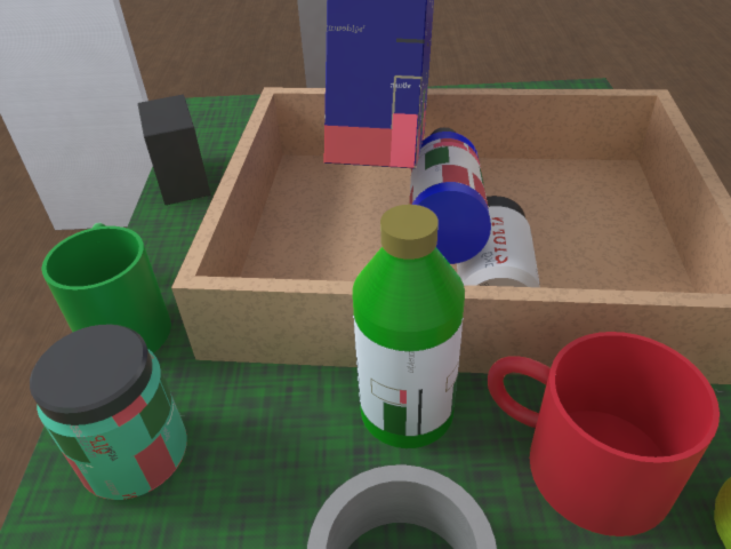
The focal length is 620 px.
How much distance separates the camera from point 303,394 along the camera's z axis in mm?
446

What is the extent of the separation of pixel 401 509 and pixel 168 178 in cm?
39.7

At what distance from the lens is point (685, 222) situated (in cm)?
52.4

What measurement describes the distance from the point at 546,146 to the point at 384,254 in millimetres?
378

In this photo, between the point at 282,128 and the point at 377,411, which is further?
the point at 282,128

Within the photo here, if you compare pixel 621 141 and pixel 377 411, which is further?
pixel 621 141

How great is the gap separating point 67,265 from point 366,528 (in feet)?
0.945

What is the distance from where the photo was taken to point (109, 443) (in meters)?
0.347

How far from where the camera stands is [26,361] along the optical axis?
1705mm

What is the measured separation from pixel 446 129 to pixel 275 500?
1.160 feet

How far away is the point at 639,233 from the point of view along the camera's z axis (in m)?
0.559

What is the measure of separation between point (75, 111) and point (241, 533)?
1787 millimetres

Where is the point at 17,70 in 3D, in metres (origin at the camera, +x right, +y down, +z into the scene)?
(-0.980, -0.574, 1.759)

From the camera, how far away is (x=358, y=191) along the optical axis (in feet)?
2.050

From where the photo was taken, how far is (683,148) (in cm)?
53.4

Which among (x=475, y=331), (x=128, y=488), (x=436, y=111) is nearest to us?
(x=128, y=488)

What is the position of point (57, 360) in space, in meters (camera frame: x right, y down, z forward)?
(-0.174, 0.049, 0.353)

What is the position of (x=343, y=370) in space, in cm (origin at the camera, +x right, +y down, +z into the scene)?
(-1.6, 7.0, 46.1)

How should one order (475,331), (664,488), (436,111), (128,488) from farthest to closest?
(436,111)
(475,331)
(128,488)
(664,488)

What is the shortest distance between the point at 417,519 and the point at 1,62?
187.8cm

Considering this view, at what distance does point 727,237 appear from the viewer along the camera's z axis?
45.2cm

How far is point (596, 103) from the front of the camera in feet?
2.001
